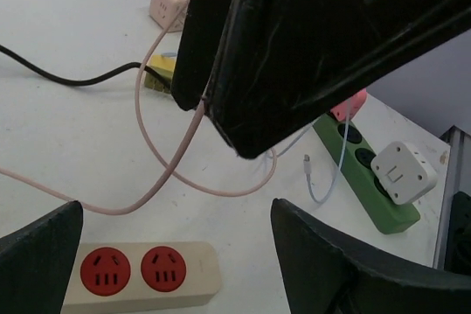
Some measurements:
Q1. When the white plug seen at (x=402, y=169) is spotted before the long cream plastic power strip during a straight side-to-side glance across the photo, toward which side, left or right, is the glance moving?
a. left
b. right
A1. a

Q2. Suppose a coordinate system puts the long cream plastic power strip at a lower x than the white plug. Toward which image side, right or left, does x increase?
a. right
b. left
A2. a

